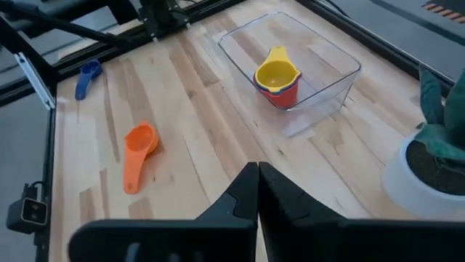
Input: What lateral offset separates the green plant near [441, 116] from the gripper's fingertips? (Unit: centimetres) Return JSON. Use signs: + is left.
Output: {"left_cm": -20.2}
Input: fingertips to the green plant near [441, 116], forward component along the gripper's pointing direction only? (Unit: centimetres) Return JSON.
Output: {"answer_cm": 13.6}
